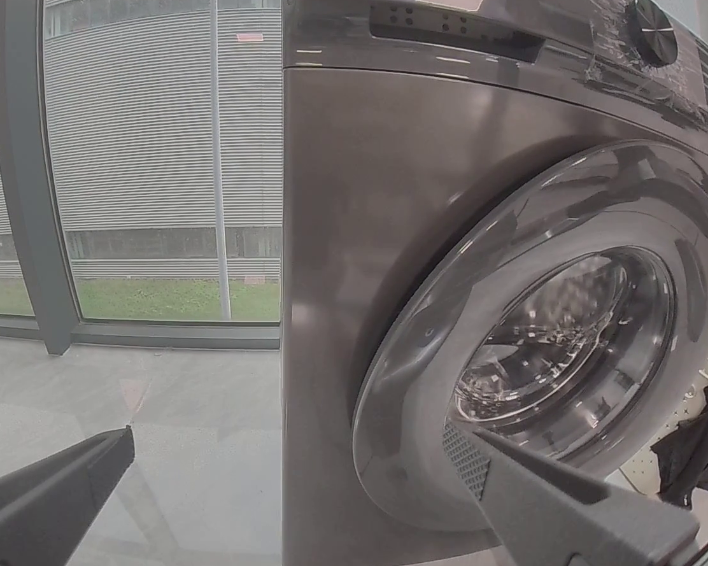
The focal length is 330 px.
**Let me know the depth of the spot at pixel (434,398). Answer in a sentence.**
The spot at pixel (434,398) sits 26.2 centimeters from the camera.

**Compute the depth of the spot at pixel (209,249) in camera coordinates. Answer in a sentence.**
From the lens, the spot at pixel (209,249) is about 93.9 centimeters away.

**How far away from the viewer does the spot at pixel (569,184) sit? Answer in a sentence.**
In this image, the depth of the spot at pixel (569,184) is roughly 19.7 centimeters.

